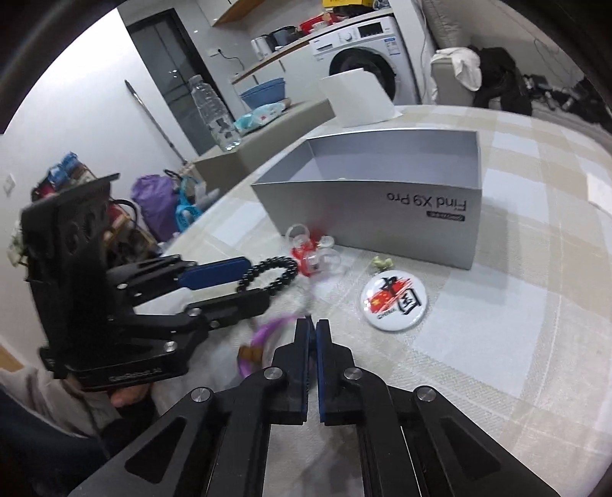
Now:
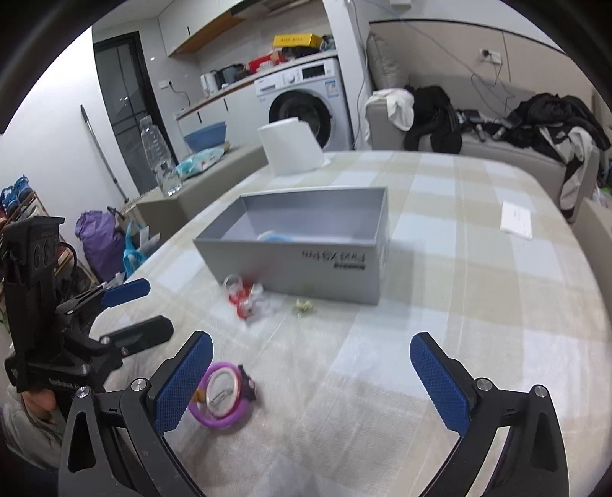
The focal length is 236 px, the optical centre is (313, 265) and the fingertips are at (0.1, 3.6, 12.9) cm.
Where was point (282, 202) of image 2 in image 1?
[357, 145]
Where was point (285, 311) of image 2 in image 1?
[359, 269]
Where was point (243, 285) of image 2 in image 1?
[311, 236]
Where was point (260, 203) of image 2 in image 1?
[330, 147]
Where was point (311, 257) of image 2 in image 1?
[398, 202]
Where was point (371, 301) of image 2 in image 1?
[463, 263]
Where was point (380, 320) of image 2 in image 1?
[474, 290]
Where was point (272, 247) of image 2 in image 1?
[350, 188]
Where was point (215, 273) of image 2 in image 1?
[276, 222]
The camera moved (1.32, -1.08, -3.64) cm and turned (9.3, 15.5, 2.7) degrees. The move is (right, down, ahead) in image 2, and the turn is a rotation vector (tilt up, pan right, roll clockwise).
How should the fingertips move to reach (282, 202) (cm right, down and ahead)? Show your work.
Match in image 1: (357, 145)
Lens distortion: too large to triangulate
Depth by eye ≈ 26.9 cm
Right of the camera = (x − centre x) × depth / focal length = (282 − 313) × 26.9 / 236 = -3.5 cm
Down from the camera = (y − centre y) × depth / focal length = (202 − 265) × 26.9 / 236 = -7.2 cm
From the fingertips = (right, down, depth) − fingertips = (-3.5, -7.2, 26.9) − (0.1, 3.6, 12.9) = (-3.6, -10.8, 14.0) cm
Between the fingers? no
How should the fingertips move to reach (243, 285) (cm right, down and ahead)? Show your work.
Match in image 1: (311, 236)
Lens distortion: small
Corrected for the turn = (311, 236) rotated by (-9.3, -15.5, -2.7) degrees = (245, 276)
Disparity in y = 276 − 285 = -9 px, too small to triangulate
Depth by eye ≈ 23.7 cm
Right of the camera ≈ -7.2 cm
Down from the camera ≈ 2.1 cm
From the fingertips = (right, down, depth) − fingertips = (-7.2, 2.1, 23.7) − (0.1, 3.6, 12.9) = (-7.3, -1.5, 10.8) cm
Between the fingers? no
